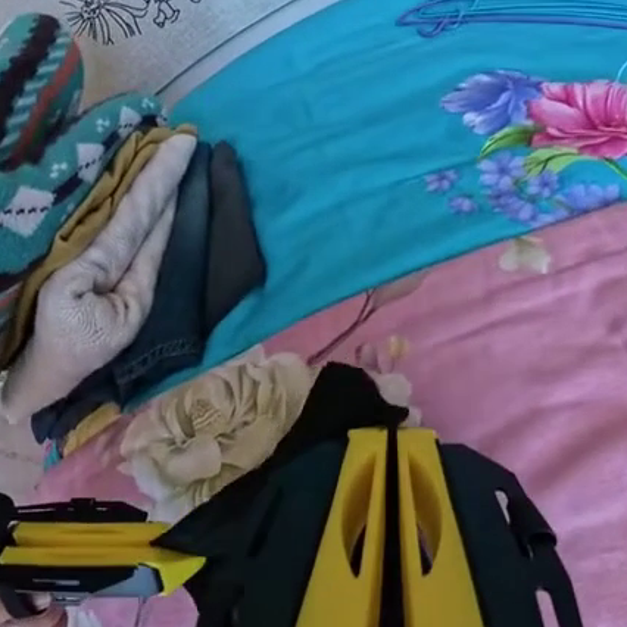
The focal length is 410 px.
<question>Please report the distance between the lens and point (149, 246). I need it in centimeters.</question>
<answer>41.3 centimeters</answer>
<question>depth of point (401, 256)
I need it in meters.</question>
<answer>0.316 meters</answer>
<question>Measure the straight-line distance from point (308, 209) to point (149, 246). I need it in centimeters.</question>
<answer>16.2 centimeters</answer>
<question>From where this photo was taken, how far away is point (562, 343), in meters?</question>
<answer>0.213 meters</answer>
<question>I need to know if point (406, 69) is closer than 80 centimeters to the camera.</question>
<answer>Yes</answer>
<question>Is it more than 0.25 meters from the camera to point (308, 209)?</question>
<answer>Yes</answer>
